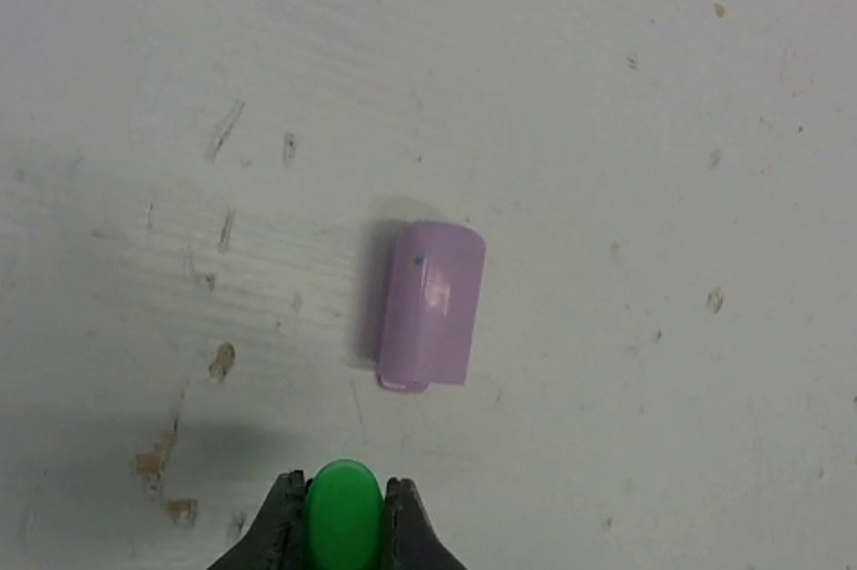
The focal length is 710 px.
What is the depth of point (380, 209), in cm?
18.3
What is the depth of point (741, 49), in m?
0.23
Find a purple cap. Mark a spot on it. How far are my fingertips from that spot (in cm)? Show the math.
Where the fingertips would meet: at (364, 489), depth ≈ 14.8 cm
Purple cap: at (438, 256), depth ≈ 17.3 cm
Forward = object depth − fingertip depth = 17.3 − 14.8 = 2.5 cm
Right of the fingertips ≈ 1.7 cm
Down from the fingertips ≈ -5.2 cm
Straight-line distance = √(forward² + right² + down²) = √(2.5² + 1.7² + (-5.2)²) = 6.0 cm
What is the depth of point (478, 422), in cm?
20.4
